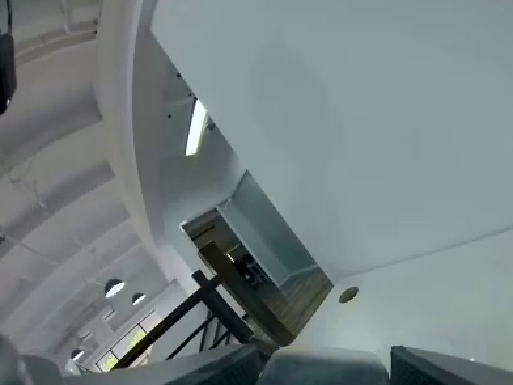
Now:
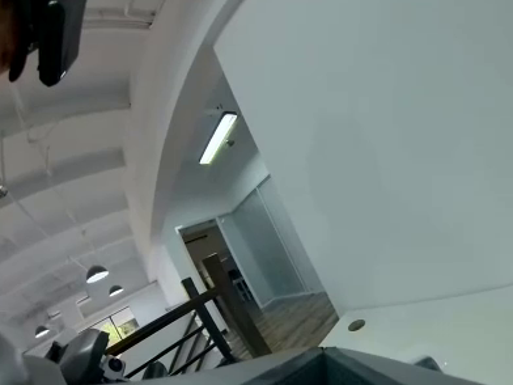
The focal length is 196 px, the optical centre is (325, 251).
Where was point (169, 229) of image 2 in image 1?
[172, 228]
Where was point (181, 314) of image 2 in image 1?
[189, 308]
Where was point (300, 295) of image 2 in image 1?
[313, 267]
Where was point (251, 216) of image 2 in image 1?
[251, 197]
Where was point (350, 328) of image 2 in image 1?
[341, 298]
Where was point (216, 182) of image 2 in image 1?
[208, 171]
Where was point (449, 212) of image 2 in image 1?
[442, 120]
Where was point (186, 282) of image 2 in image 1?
[196, 275]
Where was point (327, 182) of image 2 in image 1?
[280, 124]
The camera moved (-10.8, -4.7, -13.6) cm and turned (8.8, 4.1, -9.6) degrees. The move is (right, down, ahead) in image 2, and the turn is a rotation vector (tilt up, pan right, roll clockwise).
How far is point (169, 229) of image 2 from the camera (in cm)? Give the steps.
In image 1: (172, 228)
Lens distortion: too large to triangulate
Depth by eye ≈ 364.1 cm
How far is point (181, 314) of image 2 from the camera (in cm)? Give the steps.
In image 1: (189, 308)
Lens distortion: too large to triangulate
Depth by eye ≈ 136.0 cm
